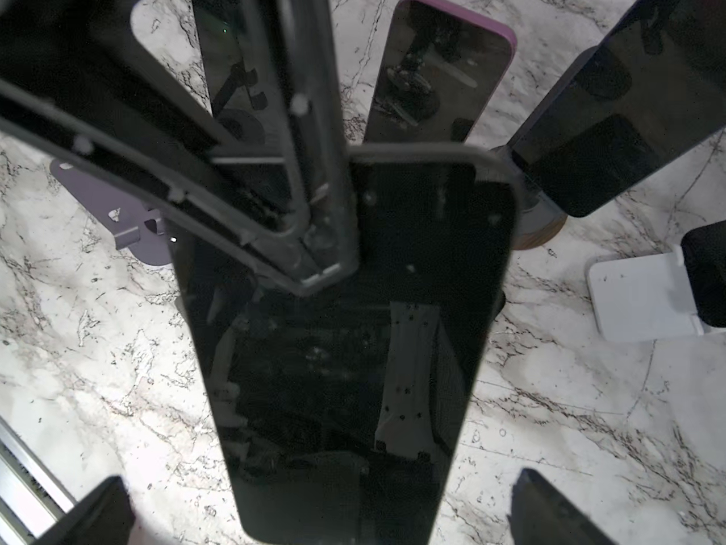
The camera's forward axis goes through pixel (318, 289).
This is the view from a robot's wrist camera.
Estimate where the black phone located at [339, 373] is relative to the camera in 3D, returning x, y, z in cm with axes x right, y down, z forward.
0.8, 2.2, 9.9
